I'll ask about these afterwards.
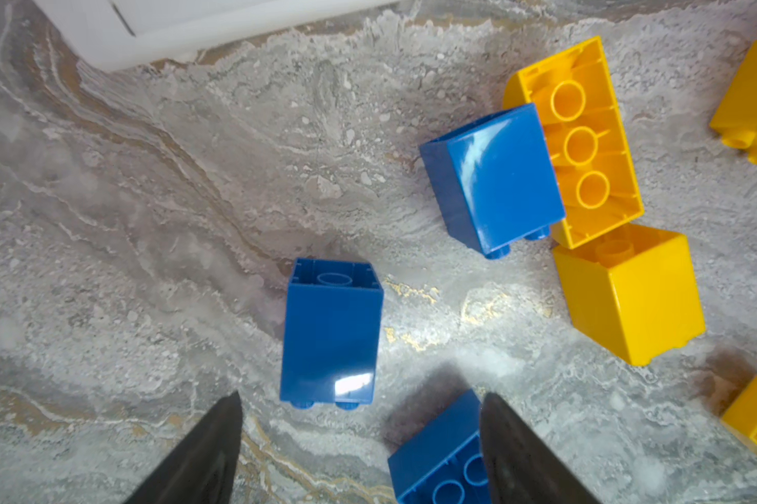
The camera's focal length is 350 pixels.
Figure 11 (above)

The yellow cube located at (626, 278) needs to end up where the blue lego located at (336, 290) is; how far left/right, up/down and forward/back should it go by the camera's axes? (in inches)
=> left 4.1, down 0.1, back 0.4
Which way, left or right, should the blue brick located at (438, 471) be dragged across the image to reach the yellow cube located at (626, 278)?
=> right
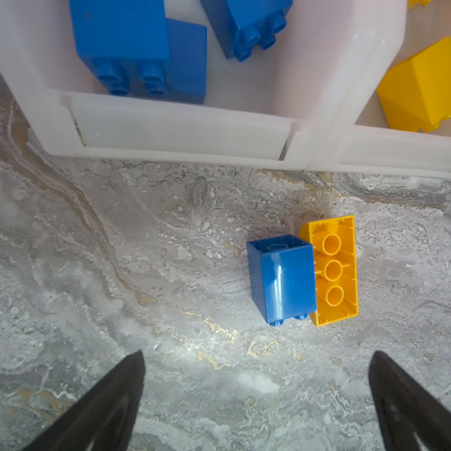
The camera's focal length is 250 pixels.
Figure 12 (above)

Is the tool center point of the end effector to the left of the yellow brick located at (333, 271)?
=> yes
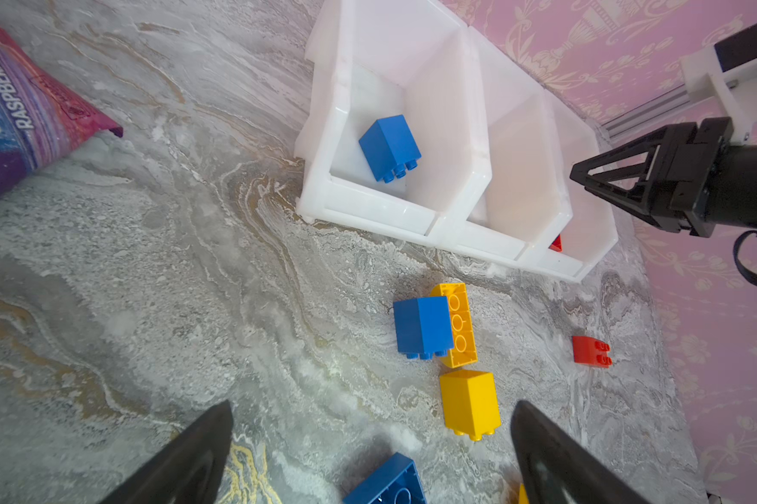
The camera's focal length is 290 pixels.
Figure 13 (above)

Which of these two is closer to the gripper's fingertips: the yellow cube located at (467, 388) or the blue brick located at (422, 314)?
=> blue brick
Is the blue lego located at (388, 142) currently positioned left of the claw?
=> no
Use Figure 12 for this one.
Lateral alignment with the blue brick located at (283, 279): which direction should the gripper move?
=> right
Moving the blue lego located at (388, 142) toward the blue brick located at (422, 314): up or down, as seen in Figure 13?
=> down
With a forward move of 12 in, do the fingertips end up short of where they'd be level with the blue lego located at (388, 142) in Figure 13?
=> no
